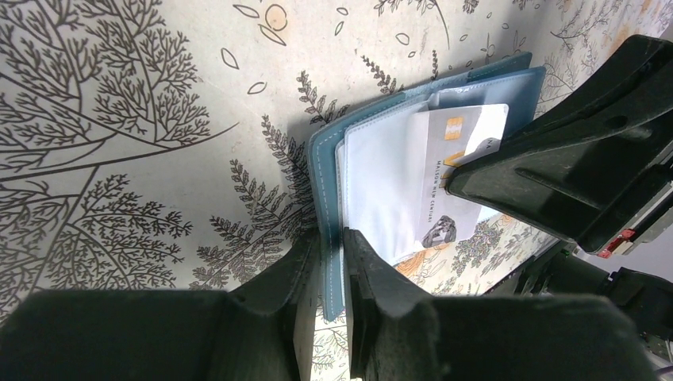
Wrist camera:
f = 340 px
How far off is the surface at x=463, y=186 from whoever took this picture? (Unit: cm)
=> Somewhere near 17.9 cm.
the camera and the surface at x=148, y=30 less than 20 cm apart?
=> Yes
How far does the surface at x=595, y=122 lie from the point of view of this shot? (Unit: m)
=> Roughly 0.159 m.
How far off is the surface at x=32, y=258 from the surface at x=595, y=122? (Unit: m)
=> 0.219 m or so.
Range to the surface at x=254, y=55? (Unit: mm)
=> That's 102 mm.
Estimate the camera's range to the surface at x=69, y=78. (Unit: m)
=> I'd say 0.078 m.
